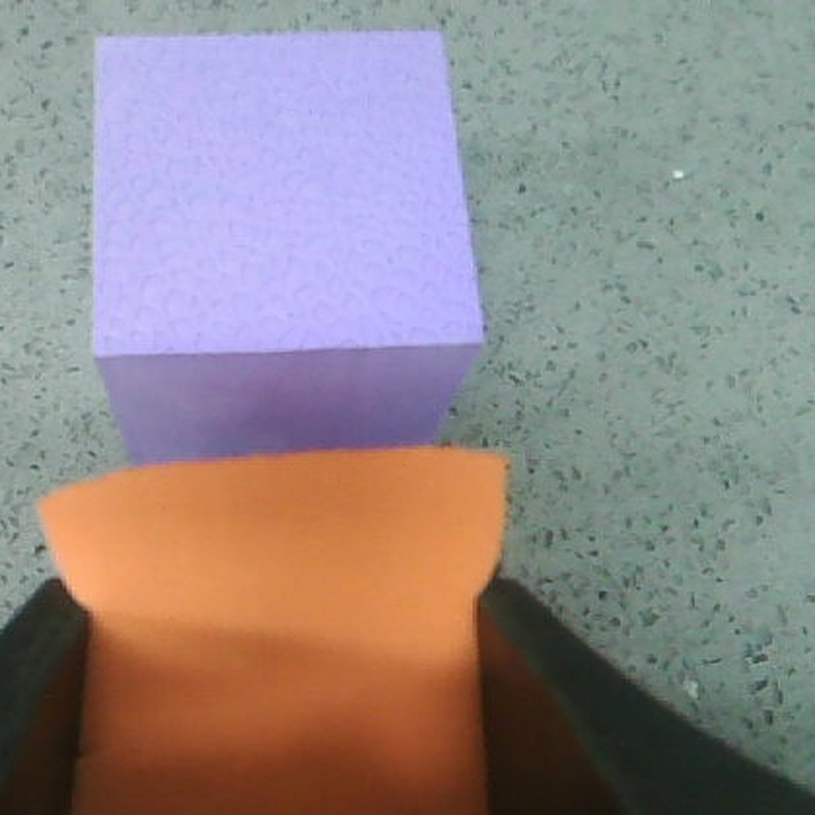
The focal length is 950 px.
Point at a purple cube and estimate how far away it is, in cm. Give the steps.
Location: (288, 306)
Edges: (96, 250), (471, 242)
Size in the image = √((471 − 96)² + (250 − 242)²) = 375 px
Physical size ≈ 5.9 cm
Distance from the camera = focal length × physical size ÷ size in the image = 950 × 5.9 ÷ 375 = 14.9 cm
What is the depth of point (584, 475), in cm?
20.2
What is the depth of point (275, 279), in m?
0.149
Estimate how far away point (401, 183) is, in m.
0.156
